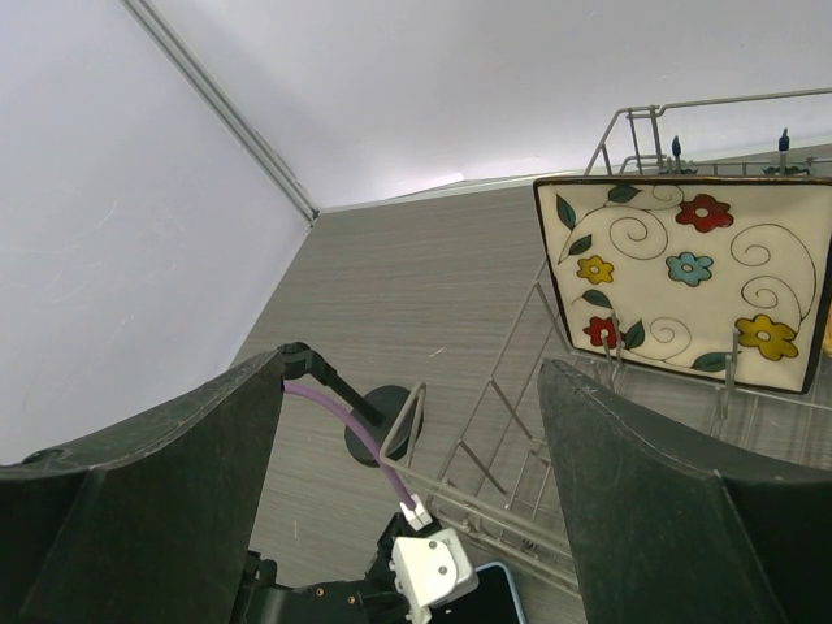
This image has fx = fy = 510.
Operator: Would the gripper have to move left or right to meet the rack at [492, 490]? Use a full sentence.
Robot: Compared with the jaws, the rack at [492, 490] is off to the right.
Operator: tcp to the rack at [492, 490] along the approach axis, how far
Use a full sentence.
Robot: Ignoring sideways offset, the rack at [492, 490] is ahead of the fingertips along the tool axis by 4.8 in.
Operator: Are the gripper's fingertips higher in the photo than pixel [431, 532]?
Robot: Yes.
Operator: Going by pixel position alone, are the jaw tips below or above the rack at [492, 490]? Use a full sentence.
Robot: The jaw tips appear above the rack at [492, 490] in the shot.
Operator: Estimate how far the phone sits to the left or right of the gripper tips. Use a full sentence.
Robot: I need to move sideways to line up with the phone, and the move is 2.8 in to the right.
